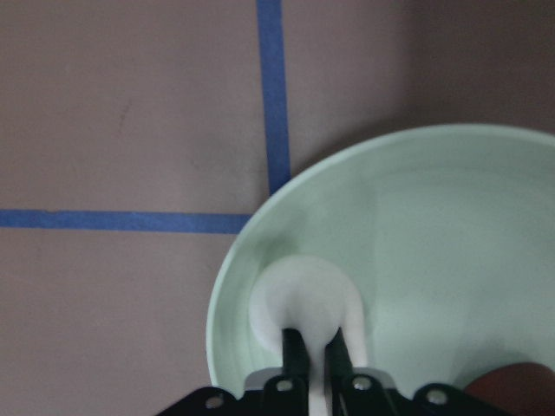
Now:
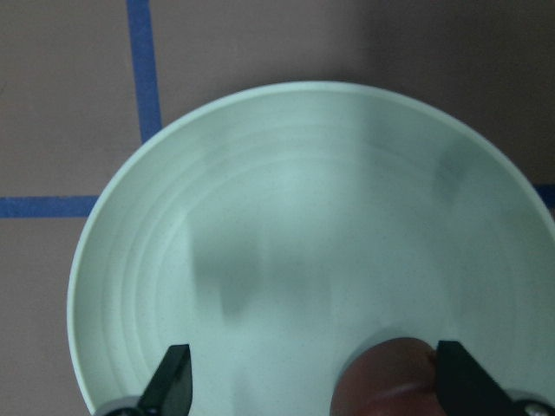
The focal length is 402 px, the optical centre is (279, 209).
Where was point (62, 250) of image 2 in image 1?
[186, 263]
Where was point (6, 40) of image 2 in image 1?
[132, 58]
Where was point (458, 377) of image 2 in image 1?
on the gripper
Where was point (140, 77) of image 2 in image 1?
[269, 98]
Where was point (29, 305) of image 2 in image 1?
[154, 310]
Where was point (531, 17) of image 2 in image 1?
out of view
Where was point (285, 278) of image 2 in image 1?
[409, 300]
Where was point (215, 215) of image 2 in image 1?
[343, 238]
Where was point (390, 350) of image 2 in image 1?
[517, 375]
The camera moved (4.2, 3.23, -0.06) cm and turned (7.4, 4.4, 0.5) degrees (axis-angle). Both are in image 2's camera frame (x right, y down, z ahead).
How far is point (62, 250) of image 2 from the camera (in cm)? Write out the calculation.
In image 1: (186, 263)
Lens distortion: small
Corrected for the turn = (186, 263) rotated by (-7.4, -4.4, -0.5) degrees = (151, 320)
Shift in x = 151 - 62 = 89 px
Pixels from centre = 151 - 279 = -128 px
Depth = (focal length × move right - pixels from centre × move ahead) / shift = (402 × 4.2 - (-128) × (-0.06)) / 89 = (1688.4 - 7.68) / 89 = 1680.72 / 89 = 18.9 cm
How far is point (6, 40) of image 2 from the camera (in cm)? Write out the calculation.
In image 1: (132, 58)
Lens distortion: small
Corrected for the turn = (132, 58) rotated by (-7.4, -4.4, -0.5) degrees = (101, 113)
Shift in x = 101 - 6 = 95 px
Pixels from centre = 101 - 279 = -178 px
Depth = (focal length × move right - pixels from centre × move ahead) / shift = (402 × 4.2 - (-178) × (-0.06)) / 95 = (1688.4 - 10.68) / 95 = 1677.72 / 95 = 17.7 cm
